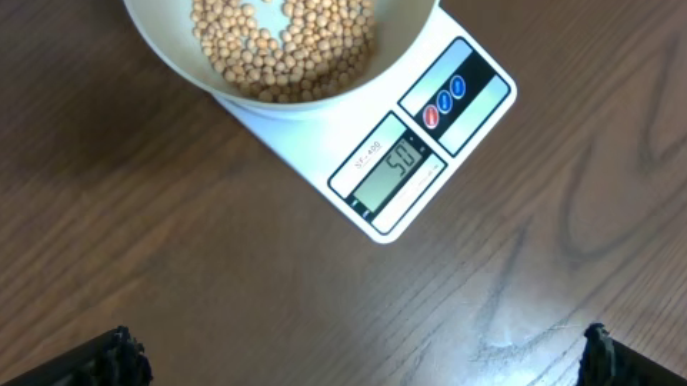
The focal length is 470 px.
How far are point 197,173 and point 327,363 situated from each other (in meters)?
0.159

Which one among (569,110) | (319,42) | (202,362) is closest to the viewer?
(319,42)

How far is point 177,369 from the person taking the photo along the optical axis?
315 mm

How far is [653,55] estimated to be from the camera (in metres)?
0.351

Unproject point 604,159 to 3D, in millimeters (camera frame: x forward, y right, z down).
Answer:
(342, 198, -25)

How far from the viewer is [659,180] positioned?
1.122 feet

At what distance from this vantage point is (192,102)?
331 mm

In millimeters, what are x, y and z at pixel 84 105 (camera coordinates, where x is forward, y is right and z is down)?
(328, -178, -60)

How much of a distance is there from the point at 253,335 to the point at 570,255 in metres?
0.235

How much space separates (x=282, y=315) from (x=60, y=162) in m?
0.183

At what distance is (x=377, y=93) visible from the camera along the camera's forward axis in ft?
1.032

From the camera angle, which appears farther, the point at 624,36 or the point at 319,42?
the point at 624,36

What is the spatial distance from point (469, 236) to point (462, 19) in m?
0.162

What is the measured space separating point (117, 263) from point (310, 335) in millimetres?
139

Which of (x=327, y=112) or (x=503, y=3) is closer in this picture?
(x=327, y=112)

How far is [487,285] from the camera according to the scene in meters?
0.329

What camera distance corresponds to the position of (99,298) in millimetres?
317

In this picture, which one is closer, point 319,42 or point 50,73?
point 319,42

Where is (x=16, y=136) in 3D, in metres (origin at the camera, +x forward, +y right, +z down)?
(0.324, -0.222, -0.038)

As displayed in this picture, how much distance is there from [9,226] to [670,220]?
0.474 m

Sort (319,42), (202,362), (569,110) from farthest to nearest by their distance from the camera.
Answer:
(569,110) > (202,362) > (319,42)

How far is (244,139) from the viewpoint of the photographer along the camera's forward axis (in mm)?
331

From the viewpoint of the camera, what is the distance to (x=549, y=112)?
34.3 centimetres
